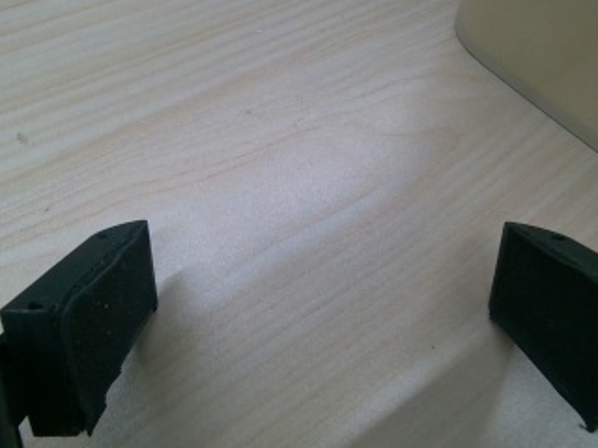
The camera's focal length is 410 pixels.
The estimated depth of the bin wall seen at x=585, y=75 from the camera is 12.0 cm.
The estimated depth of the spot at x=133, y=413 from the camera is 9.0 cm.
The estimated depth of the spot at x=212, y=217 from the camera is 11.3 cm.
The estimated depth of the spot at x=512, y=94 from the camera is 13.8 cm.
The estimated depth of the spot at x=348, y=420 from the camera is 9.1 cm.
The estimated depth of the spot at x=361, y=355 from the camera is 9.7 cm.
